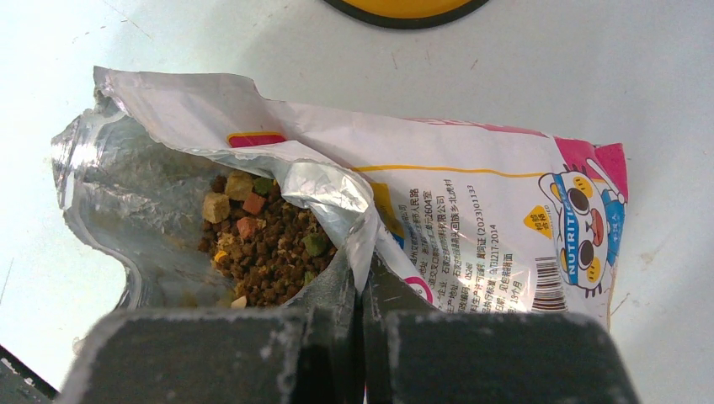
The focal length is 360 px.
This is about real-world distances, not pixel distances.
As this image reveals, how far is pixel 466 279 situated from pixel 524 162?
0.068 m

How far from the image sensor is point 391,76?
1.006 ft

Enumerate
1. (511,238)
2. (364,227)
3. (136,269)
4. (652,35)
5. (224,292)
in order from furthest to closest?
(652,35), (224,292), (136,269), (511,238), (364,227)

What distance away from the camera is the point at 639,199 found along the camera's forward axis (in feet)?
0.998

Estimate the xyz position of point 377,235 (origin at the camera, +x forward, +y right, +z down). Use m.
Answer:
(0.120, 0.006, 0.011)

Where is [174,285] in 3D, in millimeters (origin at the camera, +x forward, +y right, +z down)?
(248, -128, 57)

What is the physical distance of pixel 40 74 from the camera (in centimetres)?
31.9

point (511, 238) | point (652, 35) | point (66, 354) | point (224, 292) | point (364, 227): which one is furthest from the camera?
point (66, 354)

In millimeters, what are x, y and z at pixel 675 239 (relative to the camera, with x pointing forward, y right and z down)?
(305, 269, 31)

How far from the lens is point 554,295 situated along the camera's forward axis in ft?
0.510

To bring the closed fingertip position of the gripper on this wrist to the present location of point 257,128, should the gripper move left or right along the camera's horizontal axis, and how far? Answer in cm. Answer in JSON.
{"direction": "left", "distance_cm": 4.0}

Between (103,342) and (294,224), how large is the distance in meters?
0.200

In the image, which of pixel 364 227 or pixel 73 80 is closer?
pixel 364 227

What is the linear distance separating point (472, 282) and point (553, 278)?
3.7 cm

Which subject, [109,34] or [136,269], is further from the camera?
[109,34]

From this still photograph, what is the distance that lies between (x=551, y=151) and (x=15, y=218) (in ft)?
1.445

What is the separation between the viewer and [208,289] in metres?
0.254

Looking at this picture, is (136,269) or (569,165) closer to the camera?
(569,165)

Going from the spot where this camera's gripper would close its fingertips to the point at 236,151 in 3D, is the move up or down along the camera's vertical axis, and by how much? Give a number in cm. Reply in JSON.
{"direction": "up", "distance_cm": 3.6}

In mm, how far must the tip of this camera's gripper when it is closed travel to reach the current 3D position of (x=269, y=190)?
118

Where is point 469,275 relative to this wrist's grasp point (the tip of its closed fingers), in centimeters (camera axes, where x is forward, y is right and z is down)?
(0.4, 4.7, 1.3)

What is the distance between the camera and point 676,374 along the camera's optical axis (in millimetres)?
312

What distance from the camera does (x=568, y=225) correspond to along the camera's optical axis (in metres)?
0.174

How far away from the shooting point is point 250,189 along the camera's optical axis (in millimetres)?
242

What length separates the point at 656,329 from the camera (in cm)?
31.0

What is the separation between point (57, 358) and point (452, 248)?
0.390 meters

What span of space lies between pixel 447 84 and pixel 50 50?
1.145 ft
